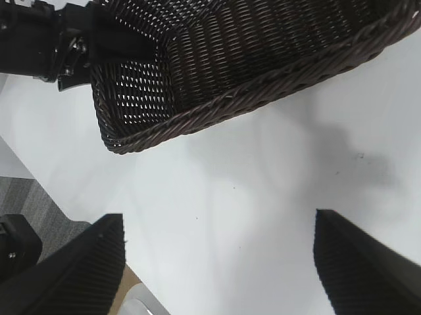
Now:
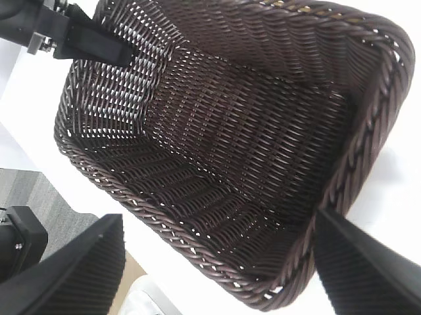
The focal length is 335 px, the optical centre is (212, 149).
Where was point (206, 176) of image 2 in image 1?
moved
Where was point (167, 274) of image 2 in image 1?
[162, 282]
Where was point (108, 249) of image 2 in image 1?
on the gripper
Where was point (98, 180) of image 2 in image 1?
moved
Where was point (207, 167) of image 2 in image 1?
moved
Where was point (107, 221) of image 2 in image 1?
on the gripper
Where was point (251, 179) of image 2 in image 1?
moved
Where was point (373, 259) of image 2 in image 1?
on the gripper
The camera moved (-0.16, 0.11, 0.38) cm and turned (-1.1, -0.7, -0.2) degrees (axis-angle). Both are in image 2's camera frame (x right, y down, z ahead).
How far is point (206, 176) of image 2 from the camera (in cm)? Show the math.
In image 1: it moved, so can't triangulate
Depth ≈ 34.3 cm
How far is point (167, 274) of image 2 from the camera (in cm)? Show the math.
In image 1: (162, 282)
Lens distortion: small
Without the rotation = (162, 282) rotated by (1.1, 0.7, 0.2) degrees = (166, 274)
Shift in x = 166 - 167 = -1 px, too small to triangulate
Depth ≈ 37.3 cm
